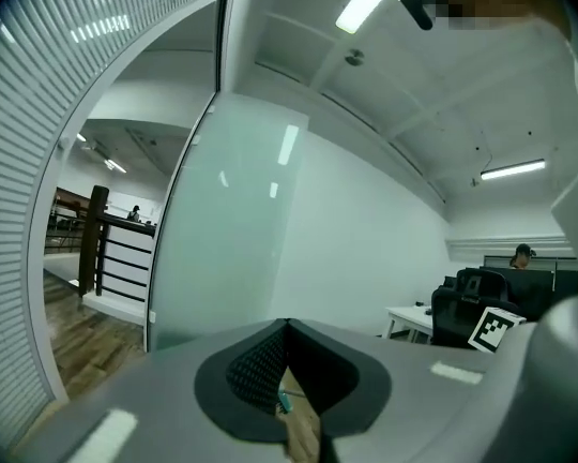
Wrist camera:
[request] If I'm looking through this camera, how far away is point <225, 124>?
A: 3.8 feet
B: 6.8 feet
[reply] A
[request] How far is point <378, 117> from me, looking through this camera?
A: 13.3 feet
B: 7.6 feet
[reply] B
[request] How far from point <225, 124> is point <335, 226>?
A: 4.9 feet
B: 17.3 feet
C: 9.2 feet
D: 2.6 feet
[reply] A
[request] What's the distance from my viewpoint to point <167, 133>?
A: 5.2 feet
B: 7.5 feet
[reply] A
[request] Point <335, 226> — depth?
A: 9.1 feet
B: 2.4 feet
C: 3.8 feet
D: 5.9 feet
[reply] D
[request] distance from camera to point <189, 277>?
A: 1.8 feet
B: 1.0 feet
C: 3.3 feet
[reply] C
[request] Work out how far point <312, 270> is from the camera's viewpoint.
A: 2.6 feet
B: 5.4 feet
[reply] B
